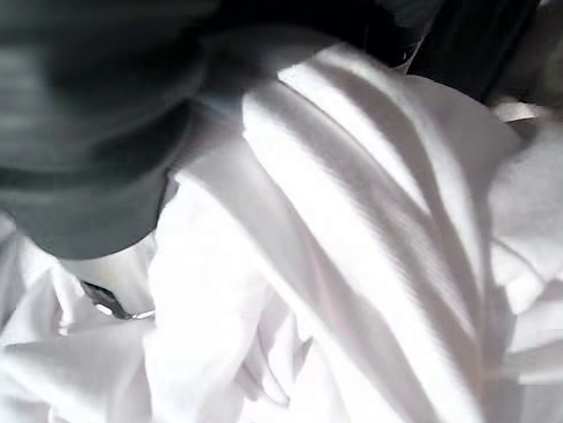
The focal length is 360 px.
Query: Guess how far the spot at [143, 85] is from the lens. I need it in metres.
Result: 0.062 metres
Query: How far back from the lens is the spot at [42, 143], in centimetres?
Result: 6.0 centimetres
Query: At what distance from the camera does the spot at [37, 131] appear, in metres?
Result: 0.058 metres
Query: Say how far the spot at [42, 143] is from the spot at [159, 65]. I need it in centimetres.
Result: 2.4 centimetres
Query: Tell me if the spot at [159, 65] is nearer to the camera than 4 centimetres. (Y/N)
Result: N
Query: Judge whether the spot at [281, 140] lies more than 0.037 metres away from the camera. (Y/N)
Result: Y
